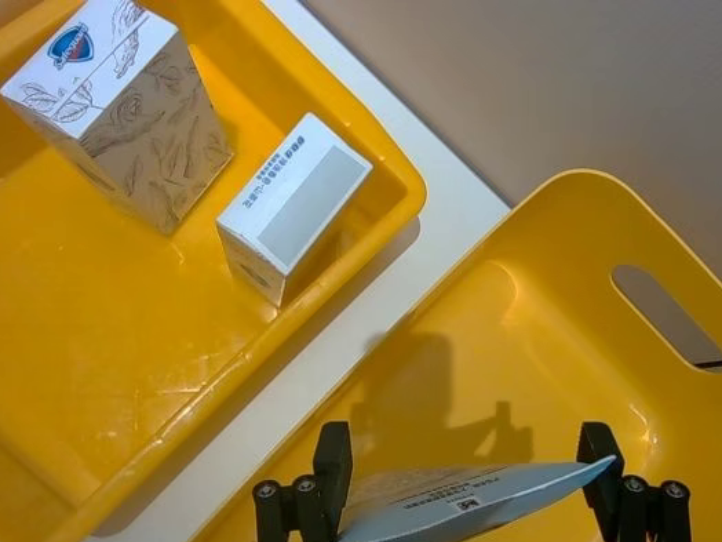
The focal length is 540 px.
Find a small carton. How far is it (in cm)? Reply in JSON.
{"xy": [113, 93], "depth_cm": 20.2}
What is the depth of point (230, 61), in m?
0.293
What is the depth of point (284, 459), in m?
0.299
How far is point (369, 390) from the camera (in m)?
0.317
